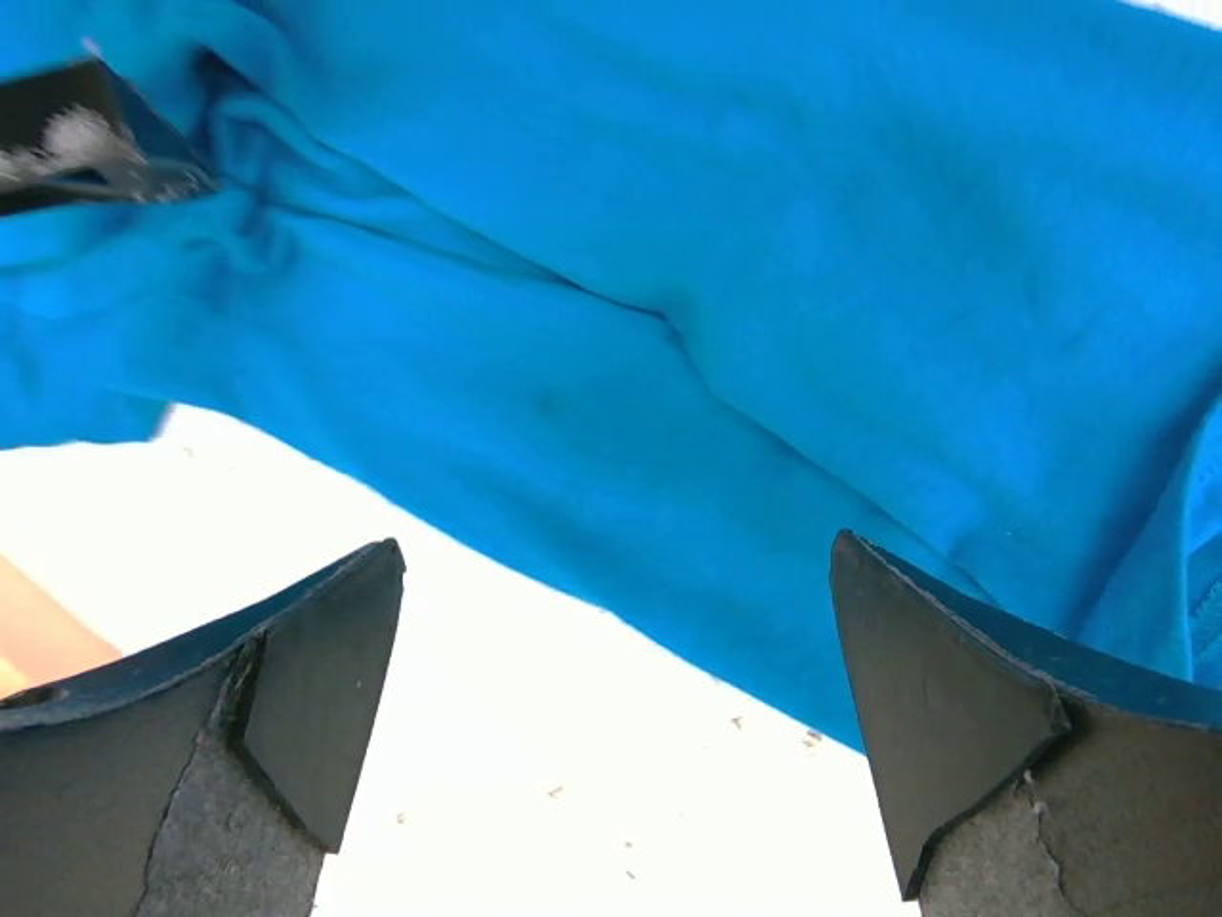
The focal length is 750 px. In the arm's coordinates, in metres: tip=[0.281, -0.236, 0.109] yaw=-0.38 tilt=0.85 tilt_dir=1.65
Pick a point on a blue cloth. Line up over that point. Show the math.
Blue cloth: pixel (663, 295)
Where the gripper would land: (749, 485)
Offset right in the picture ≈ -0.027 m
Offset up in the picture ≈ 0.058 m
Picture right, in the arm's axes = (cos(yaw), sin(yaw)) = (cos(-0.38), sin(-0.38)) = (0.929, -0.371)
Picture up, in the arm's axes = (-sin(yaw), cos(yaw)) = (0.371, 0.929)
Move = offset right * picture right + offset up * picture up = -0.027 * (0.929, -0.371) + 0.058 * (0.371, 0.929) = (-0.004, 0.064) m
New position = tip + move = (0.281, -0.236) + (-0.004, 0.064) = (0.277, -0.172) m
Length of the move = sqrt((-0.004)^2 + 0.064^2) = 0.064 m
Lined up to begin with (within 0.02 m)? 0.064 >= 0.02, so no
